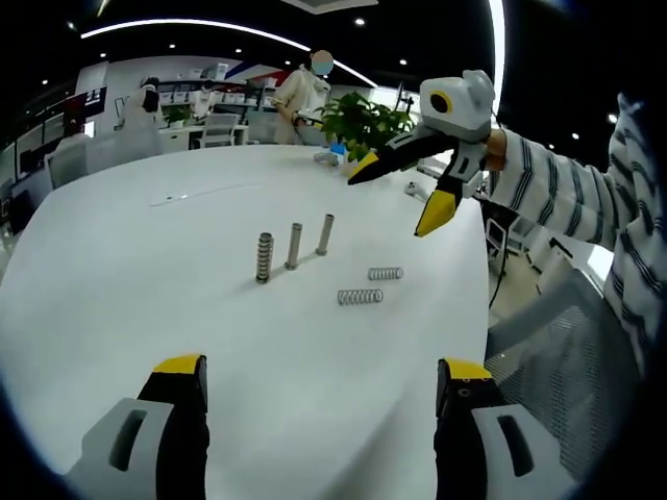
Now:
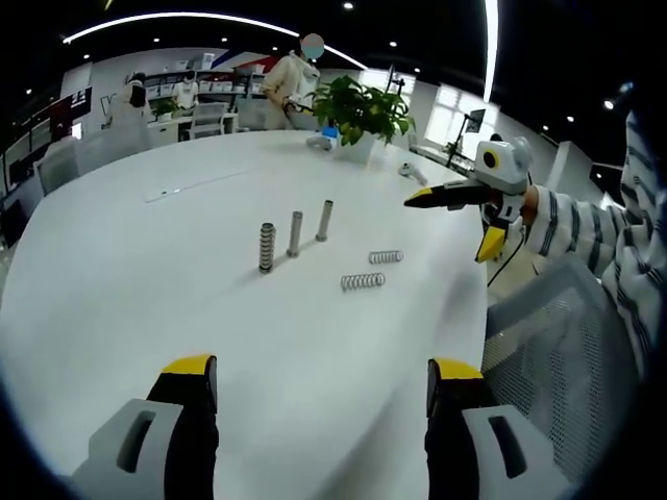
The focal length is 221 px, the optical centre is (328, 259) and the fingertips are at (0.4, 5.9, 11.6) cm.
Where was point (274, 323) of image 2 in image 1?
[268, 333]
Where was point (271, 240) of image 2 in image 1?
[269, 250]
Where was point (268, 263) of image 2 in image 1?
[265, 273]
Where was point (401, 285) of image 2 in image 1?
[401, 302]
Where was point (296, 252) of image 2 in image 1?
[294, 265]
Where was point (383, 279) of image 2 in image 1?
[381, 295]
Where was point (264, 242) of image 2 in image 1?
[261, 252]
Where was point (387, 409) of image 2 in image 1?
[388, 422]
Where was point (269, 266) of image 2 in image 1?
[266, 276]
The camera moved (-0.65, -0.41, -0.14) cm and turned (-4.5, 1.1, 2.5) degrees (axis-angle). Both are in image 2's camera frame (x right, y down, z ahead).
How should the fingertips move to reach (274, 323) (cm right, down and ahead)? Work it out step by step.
Same point in image 1: (268, 333)
Lens distortion: small
With the camera's turn undone = (268, 333) rotated by (4.5, -1.1, -2.5) degrees = (268, 317)
Parallax in x = 268 - 274 = -6 px, too small to triangulate
Depth by eye ≈ 19.4 cm
Right of the camera ≈ -5.0 cm
Down from the camera ≈ 5.9 cm
Offset = (right, down, depth) - fingertips = (-5.0, 5.9, 19.4) - (0.4, 5.9, 11.6) = (-5.4, 0.0, 7.8) cm
Between the fingers? no
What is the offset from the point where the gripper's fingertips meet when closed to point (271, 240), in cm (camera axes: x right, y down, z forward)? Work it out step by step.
Same point in image 1: (269, 250)
Lens distortion: small
With the camera's turn undone = (269, 250) rotated by (4.5, -1.1, -2.5) degrees = (263, 235)
Parallax in x = 263 - 271 = -8 px, too small to triangulate
Depth by eye ≈ 21.8 cm
Right of the camera ≈ -5.8 cm
Down from the camera ≈ -1.9 cm
Offset = (right, down, depth) - fingertips = (-5.8, -1.9, 21.8) - (0.4, 5.9, 11.6) = (-6.2, -7.8, 10.2) cm
Between the fingers? no
